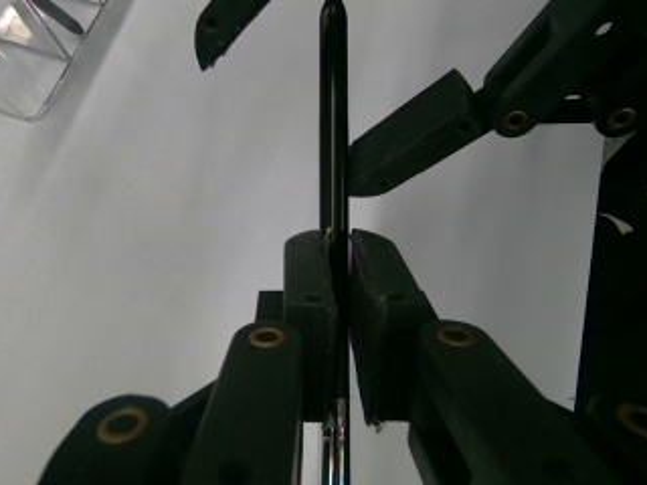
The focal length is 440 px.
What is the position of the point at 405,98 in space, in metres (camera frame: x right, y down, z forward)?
(0.045, -0.081, 0.248)

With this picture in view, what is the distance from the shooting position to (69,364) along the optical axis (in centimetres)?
19.7

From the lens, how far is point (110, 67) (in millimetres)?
244

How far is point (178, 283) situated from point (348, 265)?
5.62 inches

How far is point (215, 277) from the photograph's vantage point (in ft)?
0.70

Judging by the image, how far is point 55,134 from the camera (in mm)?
230

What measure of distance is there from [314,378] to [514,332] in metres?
0.17

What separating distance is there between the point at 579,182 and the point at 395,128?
6.28 inches

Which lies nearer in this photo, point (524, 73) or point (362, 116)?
point (524, 73)

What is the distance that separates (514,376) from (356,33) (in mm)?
242

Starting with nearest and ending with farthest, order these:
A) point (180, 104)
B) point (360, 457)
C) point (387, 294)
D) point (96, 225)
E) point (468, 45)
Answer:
point (387, 294) < point (360, 457) < point (96, 225) < point (180, 104) < point (468, 45)

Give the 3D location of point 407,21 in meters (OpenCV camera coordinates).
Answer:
(0.049, -0.131, 0.263)

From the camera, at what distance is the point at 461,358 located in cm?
6.6

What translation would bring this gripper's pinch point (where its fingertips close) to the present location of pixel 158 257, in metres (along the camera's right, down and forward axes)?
(-0.084, 0.000, 0.100)

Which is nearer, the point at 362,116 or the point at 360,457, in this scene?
the point at 360,457

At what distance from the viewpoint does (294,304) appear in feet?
0.24

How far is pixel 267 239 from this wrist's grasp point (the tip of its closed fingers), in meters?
0.11

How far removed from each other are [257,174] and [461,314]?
124 millimetres

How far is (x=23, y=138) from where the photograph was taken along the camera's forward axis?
0.23 meters

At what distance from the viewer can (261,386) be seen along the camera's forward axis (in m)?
0.06

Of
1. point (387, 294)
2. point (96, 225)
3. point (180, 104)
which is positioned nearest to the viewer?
point (387, 294)

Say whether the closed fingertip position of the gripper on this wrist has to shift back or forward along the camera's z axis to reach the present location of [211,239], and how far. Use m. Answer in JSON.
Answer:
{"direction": "forward", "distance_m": 0.104}

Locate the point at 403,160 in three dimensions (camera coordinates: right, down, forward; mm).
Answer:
(21, -21, 116)

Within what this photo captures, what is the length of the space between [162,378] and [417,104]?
0.529 ft

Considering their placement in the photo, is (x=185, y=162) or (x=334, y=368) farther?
(x=185, y=162)

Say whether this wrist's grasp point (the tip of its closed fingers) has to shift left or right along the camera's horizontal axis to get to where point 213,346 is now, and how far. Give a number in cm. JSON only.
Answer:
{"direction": "left", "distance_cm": 5.3}

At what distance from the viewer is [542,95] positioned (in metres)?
0.10
